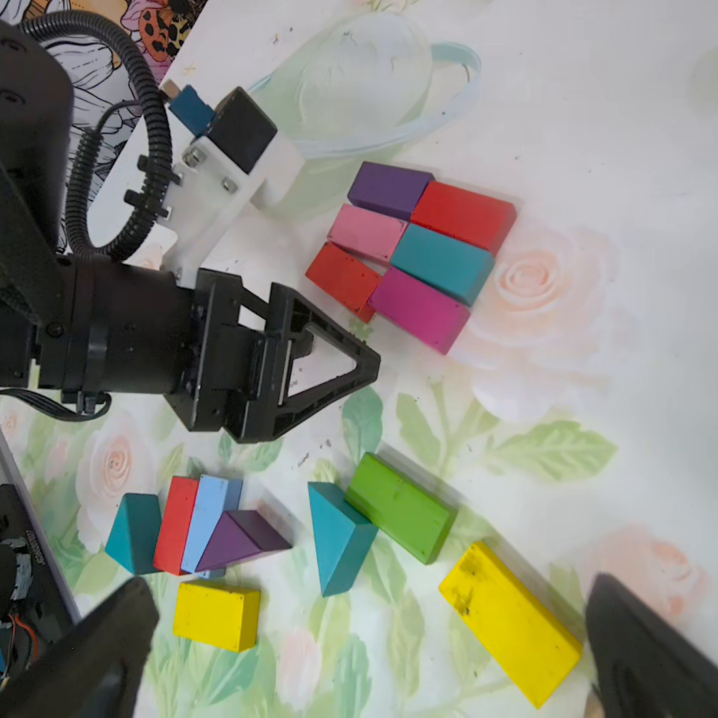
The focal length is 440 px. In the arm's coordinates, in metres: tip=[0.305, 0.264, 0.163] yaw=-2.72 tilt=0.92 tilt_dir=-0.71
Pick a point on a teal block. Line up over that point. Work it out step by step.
Teal block: pixel (347, 531)
Going straight down, the gripper lands at: (517, 548)
Error right in the image ≈ -0.082 m
Error up in the image ≈ 0.006 m
Image right, in the arm's axes = (cos(yaw), sin(yaw)) = (cos(-2.72), sin(-2.72)) = (-0.912, -0.409)
Image up, in the arm's axes = (-sin(yaw), cos(yaw)) = (0.409, -0.912)
Move = error right * image right + error up * image up = -0.082 * (-0.912, -0.409) + 0.006 * (0.409, -0.912) = (0.077, 0.028) m
New position = tip + move = (0.305, 0.264) + (0.077, 0.028) = (0.382, 0.292) m
Length of the move = sqrt(0.077^2 + 0.028^2) = 0.082 m
Lined up already (within 0.02 m)? 0.082 >= 0.02, so no
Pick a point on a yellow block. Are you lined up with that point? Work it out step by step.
Yellow block: pixel (520, 632)
Going straight down, the gripper lands at: (517, 548)
Error right in the image ≈ 0.001 m
Error up in the image ≈ -0.032 m
Image right, in the arm's axes = (cos(yaw), sin(yaw)) = (cos(-2.72), sin(-2.72)) = (-0.912, -0.409)
Image up, in the arm's axes = (-sin(yaw), cos(yaw)) = (0.409, -0.912)
Move = error right * image right + error up * image up = 0.001 * (-0.912, -0.409) + (-0.032) * (0.409, -0.912) = (-0.014, 0.029) m
New position = tip + move = (0.305, 0.264) + (-0.014, 0.029) = (0.291, 0.293) m
Length of the move = sqrt((-0.014)^2 + 0.029^2) = 0.032 m
Lined up (within 0.02 m)? 0.032 >= 0.02, so no
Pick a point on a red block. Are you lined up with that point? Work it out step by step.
Red block: pixel (460, 214)
Going straight down, the gripper lands at: (517, 548)
Error right in the image ≈ -0.013 m
Error up in the image ≈ 0.180 m
Image right, in the arm's axes = (cos(yaw), sin(yaw)) = (cos(-2.72), sin(-2.72)) = (-0.912, -0.409)
Image up, in the arm's axes = (-sin(yaw), cos(yaw)) = (0.409, -0.912)
Move = error right * image right + error up * image up = -0.013 * (-0.912, -0.409) + 0.180 * (0.409, -0.912) = (0.085, -0.159) m
New position = tip + move = (0.305, 0.264) + (0.085, -0.159) = (0.390, 0.105) m
Length of the move = sqrt(0.085^2 + (-0.159)^2) = 0.180 m
Lined up (within 0.02 m)? 0.180 >= 0.02, so no
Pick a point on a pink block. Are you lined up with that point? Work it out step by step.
Pink block: pixel (429, 314)
Going straight down, the gripper lands at: (517, 548)
Error right in the image ≈ -0.037 m
Error up in the image ≈ 0.121 m
Image right, in the arm's axes = (cos(yaw), sin(yaw)) = (cos(-2.72), sin(-2.72)) = (-0.912, -0.409)
Image up, in the arm's axes = (-sin(yaw), cos(yaw)) = (0.409, -0.912)
Move = error right * image right + error up * image up = -0.037 * (-0.912, -0.409) + 0.121 * (0.409, -0.912) = (0.083, -0.095) m
New position = tip + move = (0.305, 0.264) + (0.083, -0.095) = (0.388, 0.169) m
Length of the move = sqrt(0.083^2 + (-0.095)^2) = 0.126 m
Lined up (within 0.02 m)? 0.126 >= 0.02, so no
